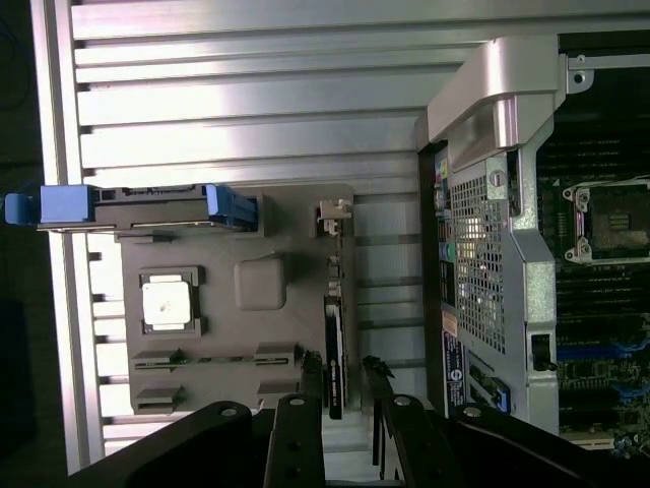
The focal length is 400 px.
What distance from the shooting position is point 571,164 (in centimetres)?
35.7

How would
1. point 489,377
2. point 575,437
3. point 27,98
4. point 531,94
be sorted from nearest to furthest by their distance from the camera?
point 531,94, point 489,377, point 575,437, point 27,98

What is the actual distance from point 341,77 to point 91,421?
40.9cm

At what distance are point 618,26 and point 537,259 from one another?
310 millimetres

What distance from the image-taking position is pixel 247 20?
0.374 m

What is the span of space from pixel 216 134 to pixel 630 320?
0.420 m

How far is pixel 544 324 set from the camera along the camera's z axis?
0.212 metres

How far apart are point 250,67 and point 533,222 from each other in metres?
0.287

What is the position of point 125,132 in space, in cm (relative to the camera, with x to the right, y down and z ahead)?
(-19.0, -11.1, 37.9)

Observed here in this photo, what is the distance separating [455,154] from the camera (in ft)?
1.040

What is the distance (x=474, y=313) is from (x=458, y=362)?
10.0 cm

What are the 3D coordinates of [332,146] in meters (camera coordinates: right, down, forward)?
(0.008, -0.096, 0.378)

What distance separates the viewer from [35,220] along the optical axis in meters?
0.220

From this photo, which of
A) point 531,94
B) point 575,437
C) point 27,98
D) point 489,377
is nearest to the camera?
point 531,94

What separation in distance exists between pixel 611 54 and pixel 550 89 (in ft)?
0.121

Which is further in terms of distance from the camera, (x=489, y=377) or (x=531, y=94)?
(x=489, y=377)

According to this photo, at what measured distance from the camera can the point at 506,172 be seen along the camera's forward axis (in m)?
0.224

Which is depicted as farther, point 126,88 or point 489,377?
point 126,88

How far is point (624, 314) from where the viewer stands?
0.361m

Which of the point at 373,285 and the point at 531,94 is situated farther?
the point at 373,285

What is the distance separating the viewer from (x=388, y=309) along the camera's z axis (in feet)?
1.256

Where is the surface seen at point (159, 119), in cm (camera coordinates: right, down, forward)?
(-15.6, -12.3, 37.8)

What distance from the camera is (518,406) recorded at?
0.737 feet
